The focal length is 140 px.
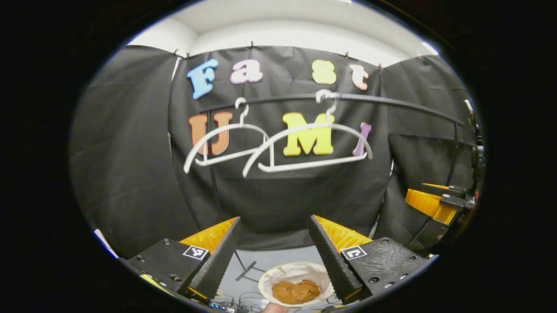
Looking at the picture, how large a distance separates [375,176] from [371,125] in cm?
41.8

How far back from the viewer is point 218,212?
33.78 inches

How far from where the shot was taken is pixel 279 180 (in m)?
0.813

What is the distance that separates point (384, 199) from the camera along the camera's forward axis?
0.819m

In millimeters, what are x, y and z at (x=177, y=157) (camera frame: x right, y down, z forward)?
(-680, -9, 748)

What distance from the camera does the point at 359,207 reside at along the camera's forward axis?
86.0cm

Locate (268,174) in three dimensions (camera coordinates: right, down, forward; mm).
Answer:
(-57, 106, 805)

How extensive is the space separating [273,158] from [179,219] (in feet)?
2.618

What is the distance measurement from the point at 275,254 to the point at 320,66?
164.7 centimetres

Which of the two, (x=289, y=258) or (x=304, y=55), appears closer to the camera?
(x=304, y=55)

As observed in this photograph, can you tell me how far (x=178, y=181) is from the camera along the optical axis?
77.5 cm

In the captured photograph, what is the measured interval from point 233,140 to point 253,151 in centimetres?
14.6

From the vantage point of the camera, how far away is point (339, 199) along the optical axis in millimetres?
852

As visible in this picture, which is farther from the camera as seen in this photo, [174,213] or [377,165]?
[377,165]

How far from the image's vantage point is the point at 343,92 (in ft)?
2.387

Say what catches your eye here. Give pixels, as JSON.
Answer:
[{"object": "brown clothes", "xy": [296, 291]}, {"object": "round white laundry hamper", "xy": [287, 274]}]

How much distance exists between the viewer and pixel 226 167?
794mm
